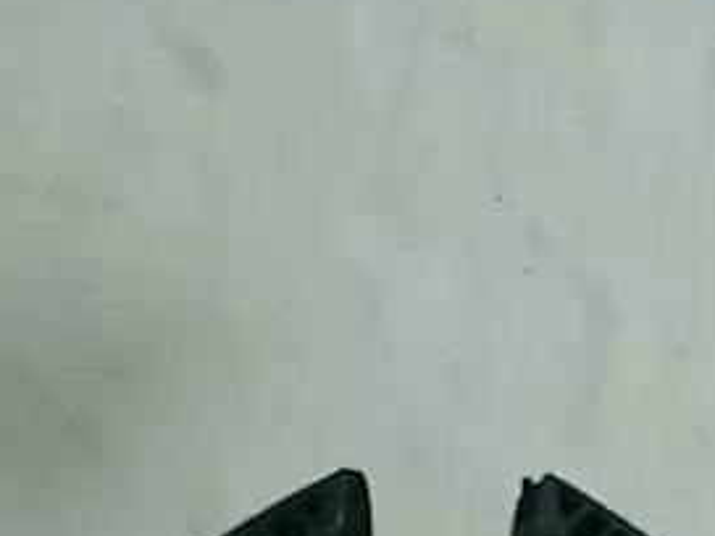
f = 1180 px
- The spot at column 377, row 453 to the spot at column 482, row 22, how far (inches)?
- approximately 3.6 inches
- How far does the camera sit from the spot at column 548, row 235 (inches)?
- approximately 9.3 inches
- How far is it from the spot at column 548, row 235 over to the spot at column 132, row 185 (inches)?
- approximately 3.3 inches
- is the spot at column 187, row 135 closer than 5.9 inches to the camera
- nope
